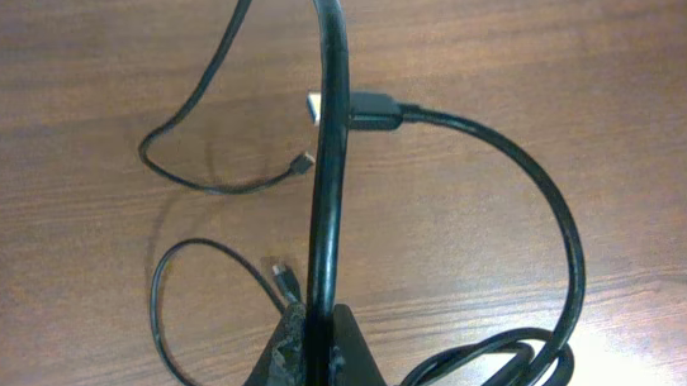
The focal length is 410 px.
* **depth to point 631,313:** 45.2 centimeters.
* **camera-to-point 596,179 distance:** 46.8 centimeters.
* **point 349,246 to point 628,118 straight line:** 35.8 centimeters.
